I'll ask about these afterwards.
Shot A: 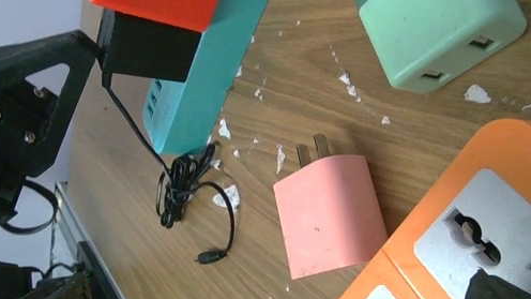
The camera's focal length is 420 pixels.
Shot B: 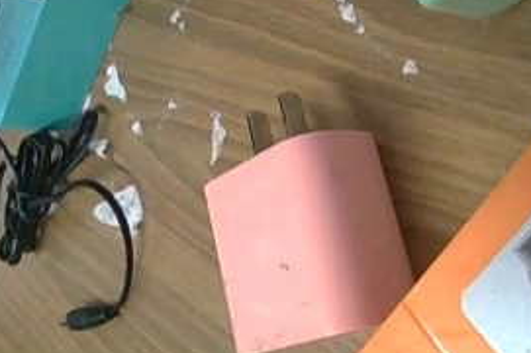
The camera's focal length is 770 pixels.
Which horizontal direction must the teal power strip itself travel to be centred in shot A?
right
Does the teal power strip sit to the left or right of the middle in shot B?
left
